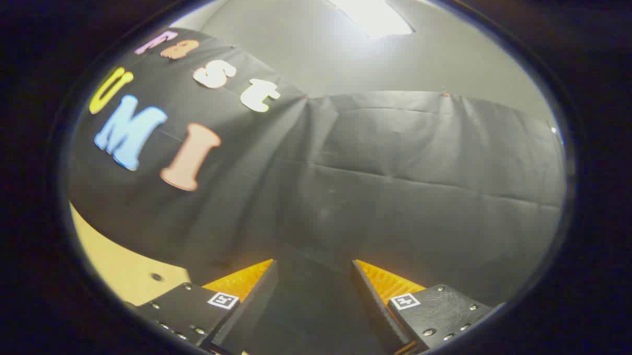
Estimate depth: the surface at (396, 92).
54.9 centimeters

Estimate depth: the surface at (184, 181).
53.1 centimeters

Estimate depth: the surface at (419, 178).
35.1 centimeters

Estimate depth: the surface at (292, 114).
81.4 centimeters

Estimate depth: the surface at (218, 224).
62.1 centimeters

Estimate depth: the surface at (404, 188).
35.8 centimeters

